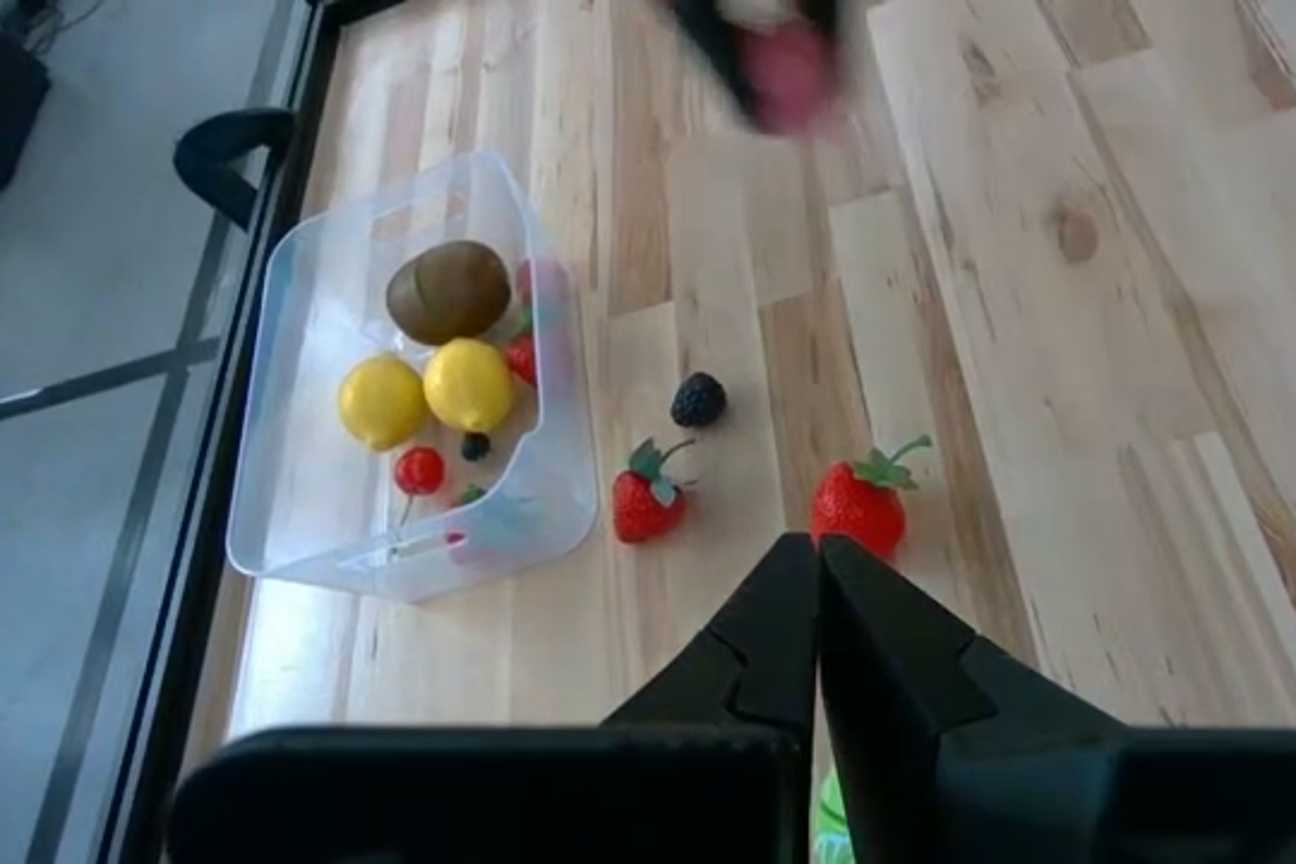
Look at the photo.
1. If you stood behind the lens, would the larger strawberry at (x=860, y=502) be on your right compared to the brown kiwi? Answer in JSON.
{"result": "yes"}
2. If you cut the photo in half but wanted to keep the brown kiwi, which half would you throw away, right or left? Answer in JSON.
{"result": "right"}
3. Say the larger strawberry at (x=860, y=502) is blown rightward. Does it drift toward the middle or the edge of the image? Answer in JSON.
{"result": "the edge"}
